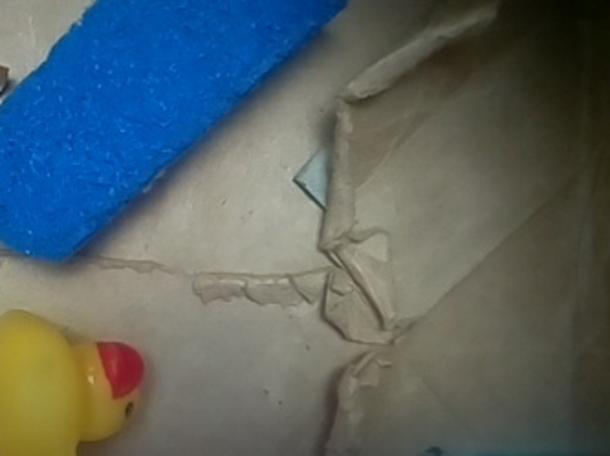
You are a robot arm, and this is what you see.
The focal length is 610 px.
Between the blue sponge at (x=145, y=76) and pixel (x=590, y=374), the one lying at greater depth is pixel (x=590, y=374).
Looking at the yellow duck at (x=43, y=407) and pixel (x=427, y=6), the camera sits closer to the yellow duck at (x=43, y=407).
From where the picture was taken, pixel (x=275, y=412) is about 4.6 inches away.
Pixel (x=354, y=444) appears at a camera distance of 4.6 inches.
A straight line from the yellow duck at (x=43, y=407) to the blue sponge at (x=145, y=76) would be 2.2 inches long.
